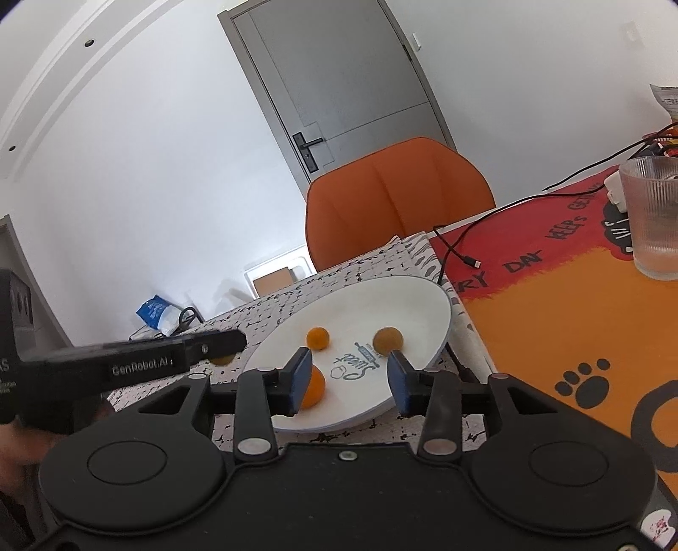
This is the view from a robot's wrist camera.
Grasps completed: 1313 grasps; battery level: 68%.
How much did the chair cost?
I can't tell that from the photo.
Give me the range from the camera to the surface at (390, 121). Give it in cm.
around 151 cm
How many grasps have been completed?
1313 grasps
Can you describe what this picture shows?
A black gripper is in front of a table with a white plate holding small round orange and brown items, with a chair and a closed door behind it.
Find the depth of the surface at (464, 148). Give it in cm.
around 143 cm
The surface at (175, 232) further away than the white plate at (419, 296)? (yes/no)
yes
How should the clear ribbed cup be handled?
Grip it gently and keep it upright.
